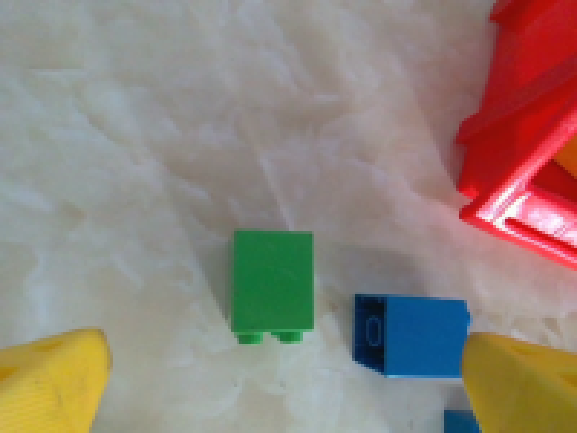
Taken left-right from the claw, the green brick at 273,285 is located 0.004 metres to the left.
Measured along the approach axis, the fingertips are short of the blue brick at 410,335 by 0.039 metres.
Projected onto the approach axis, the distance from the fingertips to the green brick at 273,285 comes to 0.041 metres.
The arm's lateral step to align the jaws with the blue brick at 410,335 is 0.051 metres to the right.
